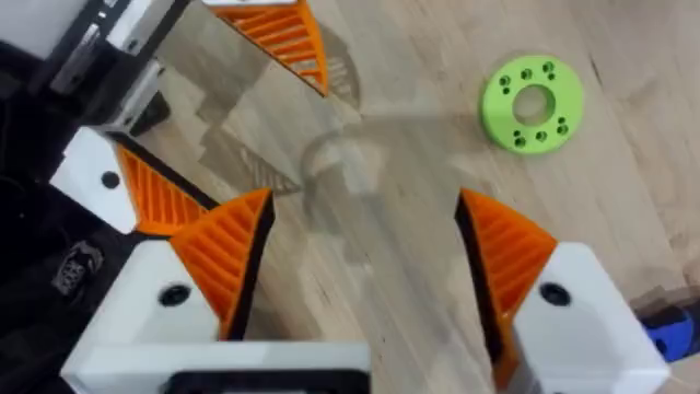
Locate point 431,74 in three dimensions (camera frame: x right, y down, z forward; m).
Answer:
(0.072, -0.109, 0.375)

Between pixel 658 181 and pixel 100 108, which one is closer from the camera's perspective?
pixel 100 108

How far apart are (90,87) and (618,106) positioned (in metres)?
0.415

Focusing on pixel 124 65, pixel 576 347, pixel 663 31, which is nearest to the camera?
pixel 576 347

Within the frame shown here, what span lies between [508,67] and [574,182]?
12.9 cm

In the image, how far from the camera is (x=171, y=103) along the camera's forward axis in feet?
1.310

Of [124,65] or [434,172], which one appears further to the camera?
[434,172]

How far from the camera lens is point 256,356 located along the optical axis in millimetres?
95

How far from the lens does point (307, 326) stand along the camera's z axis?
431 mm

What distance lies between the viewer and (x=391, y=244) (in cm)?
40.7

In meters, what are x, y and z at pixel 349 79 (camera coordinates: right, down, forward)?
(-0.005, -0.107, 0.381)

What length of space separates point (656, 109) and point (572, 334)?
35.5 cm

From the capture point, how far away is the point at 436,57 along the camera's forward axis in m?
0.372

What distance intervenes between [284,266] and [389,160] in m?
0.156

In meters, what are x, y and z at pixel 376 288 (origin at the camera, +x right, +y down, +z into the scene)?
(0.023, 0.101, 0.416)

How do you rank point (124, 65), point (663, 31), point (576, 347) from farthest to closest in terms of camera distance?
point (663, 31) → point (124, 65) → point (576, 347)

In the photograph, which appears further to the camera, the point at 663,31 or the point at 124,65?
the point at 663,31

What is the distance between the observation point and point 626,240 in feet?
1.264

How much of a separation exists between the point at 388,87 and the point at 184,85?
0.201 meters

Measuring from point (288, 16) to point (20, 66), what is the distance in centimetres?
14.0

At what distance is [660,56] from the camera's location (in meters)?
0.355

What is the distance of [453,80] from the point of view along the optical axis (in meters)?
0.374

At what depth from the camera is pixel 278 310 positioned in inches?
16.95
